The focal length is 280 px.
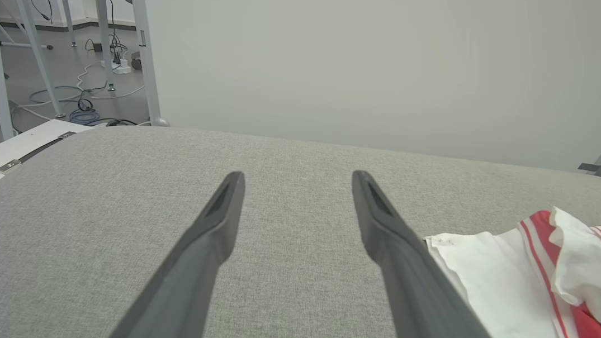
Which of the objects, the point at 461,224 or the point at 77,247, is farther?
the point at 461,224

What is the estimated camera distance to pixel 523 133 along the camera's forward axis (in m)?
0.692

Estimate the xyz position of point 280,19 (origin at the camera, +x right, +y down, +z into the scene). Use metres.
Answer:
(-0.041, -0.306, 0.547)

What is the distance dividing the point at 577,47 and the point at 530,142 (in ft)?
0.761

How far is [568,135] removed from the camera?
27.34 inches

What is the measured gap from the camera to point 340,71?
608 mm

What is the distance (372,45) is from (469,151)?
0.384m

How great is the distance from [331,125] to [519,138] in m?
0.475

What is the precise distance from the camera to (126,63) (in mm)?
1637

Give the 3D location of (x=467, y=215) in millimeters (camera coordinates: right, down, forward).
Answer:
(200, 56, 336)

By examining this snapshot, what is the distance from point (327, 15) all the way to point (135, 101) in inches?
46.33

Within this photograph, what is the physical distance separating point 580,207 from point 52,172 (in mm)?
718

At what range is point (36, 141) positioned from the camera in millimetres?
642

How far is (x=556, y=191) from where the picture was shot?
43.5cm

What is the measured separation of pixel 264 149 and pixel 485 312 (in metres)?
0.310

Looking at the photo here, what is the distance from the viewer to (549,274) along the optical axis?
26.1cm

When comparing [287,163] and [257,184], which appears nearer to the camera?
[257,184]

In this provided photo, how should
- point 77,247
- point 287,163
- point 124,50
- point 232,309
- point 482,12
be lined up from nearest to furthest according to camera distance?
point 232,309
point 77,247
point 287,163
point 482,12
point 124,50

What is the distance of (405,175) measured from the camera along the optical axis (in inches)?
15.59

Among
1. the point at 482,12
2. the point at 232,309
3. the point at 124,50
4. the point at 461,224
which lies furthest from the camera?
the point at 124,50

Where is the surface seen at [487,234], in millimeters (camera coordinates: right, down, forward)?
(201, 71, 301)

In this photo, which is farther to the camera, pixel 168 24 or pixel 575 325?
pixel 168 24

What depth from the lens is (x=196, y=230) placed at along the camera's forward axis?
2.99 inches
